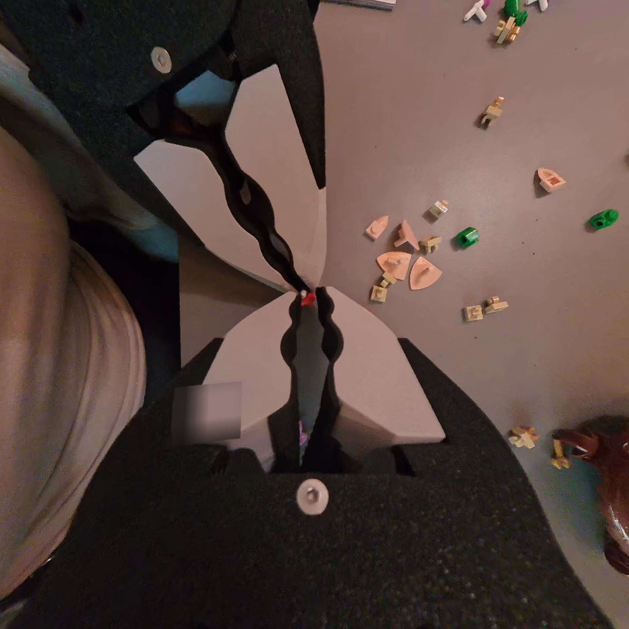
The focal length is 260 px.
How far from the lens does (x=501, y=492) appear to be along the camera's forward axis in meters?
0.054

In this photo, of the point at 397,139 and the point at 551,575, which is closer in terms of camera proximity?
the point at 551,575

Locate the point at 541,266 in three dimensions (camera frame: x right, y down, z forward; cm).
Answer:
(13.1, -2.8, 15.2)

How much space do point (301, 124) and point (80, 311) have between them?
17.9 cm

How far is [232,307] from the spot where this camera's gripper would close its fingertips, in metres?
0.050

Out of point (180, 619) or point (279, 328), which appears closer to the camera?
point (180, 619)

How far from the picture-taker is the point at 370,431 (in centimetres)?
6.5

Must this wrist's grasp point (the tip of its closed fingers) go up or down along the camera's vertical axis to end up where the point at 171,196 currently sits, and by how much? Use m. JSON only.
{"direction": "up", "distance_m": 0.038}

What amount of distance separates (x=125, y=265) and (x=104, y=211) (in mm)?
50

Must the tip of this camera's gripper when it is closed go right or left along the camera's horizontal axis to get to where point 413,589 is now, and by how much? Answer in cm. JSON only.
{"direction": "right", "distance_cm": 1.6}

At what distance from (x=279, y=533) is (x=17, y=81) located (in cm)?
20.5

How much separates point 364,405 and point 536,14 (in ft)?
0.855

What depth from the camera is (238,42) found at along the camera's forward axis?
81 millimetres

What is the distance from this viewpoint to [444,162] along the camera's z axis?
0.159 m

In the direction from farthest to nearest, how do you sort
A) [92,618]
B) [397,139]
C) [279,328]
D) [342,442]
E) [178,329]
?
[178,329]
[397,139]
[279,328]
[342,442]
[92,618]

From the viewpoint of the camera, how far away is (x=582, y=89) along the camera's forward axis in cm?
15.9

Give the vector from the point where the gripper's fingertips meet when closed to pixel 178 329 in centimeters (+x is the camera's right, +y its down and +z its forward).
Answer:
(-13.0, 2.5, 11.1)

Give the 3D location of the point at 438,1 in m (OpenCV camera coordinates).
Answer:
(0.078, -0.197, 0.166)

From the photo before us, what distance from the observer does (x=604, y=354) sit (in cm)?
14.7

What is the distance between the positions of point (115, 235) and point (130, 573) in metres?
0.276

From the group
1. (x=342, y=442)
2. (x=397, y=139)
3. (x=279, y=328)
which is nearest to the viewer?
(x=342, y=442)

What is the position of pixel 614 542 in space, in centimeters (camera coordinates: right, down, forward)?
(15.1, 11.4, 13.2)

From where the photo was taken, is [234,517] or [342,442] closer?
[234,517]

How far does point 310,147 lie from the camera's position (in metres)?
0.098

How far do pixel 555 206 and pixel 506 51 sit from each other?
0.101 metres

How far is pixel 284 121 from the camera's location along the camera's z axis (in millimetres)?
93

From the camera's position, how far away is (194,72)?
8.9cm
